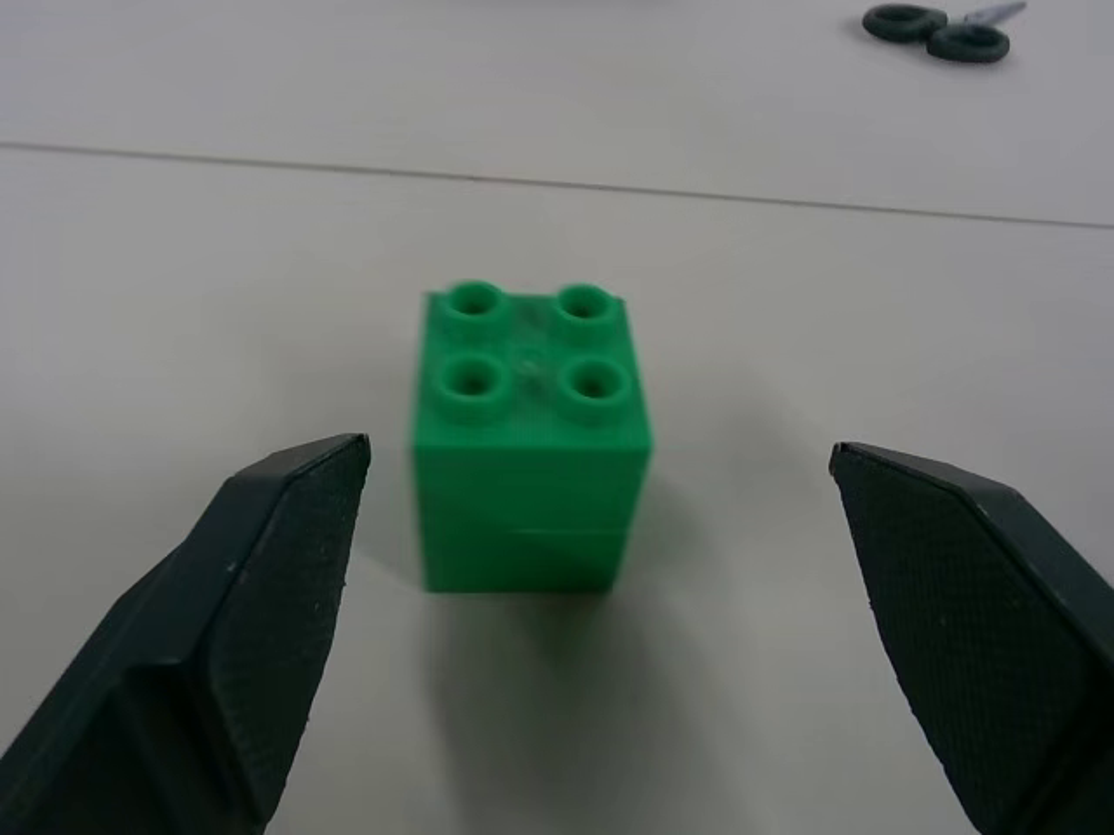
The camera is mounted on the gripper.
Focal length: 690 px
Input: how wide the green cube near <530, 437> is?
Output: About 0.033 metres across.
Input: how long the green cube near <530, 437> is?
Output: 0.051 metres.
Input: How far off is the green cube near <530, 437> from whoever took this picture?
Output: It's roughly 0.096 metres from the lens.
